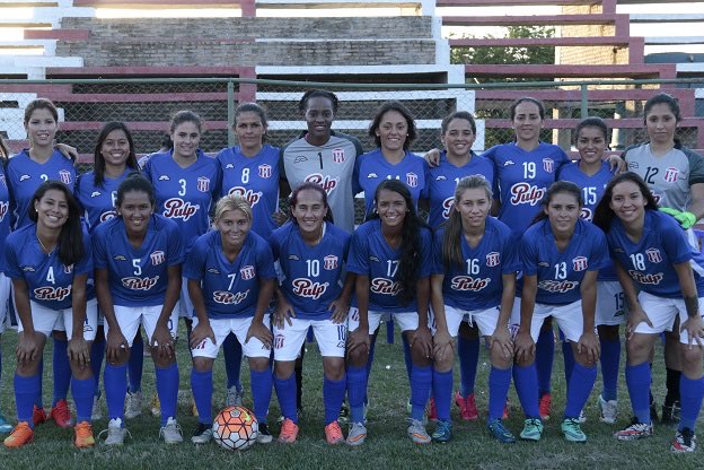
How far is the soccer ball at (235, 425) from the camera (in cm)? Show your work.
Opposite edges: (211, 428), (258, 428)
True size ≈ 24.3 cm
Size in pixels = 258 − 211 = 47 px
Focal length ≈ 780 px
Depth = focal length × true size / size in pixels = 780 × 24.3 / 47 = 403.3 cm
